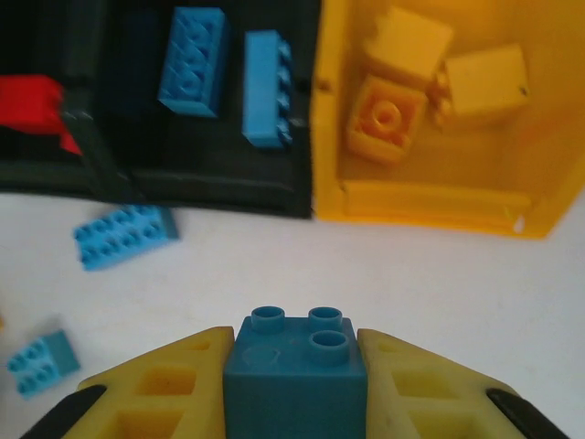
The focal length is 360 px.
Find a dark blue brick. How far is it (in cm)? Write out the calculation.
Pixel: (294, 389)
Edges: (223, 372), (366, 372)
Size in pixels = 366 − 223 = 143 px
Physical size ≈ 2.7 cm
Depth = focal length × physical size ÷ size in pixels = 360 × 2.7 ÷ 143 = 6.8 cm
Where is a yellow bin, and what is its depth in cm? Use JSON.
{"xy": [430, 203], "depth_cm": 18.3}
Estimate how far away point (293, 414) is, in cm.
7.1
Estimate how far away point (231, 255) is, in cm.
24.1
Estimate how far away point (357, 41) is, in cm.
21.5
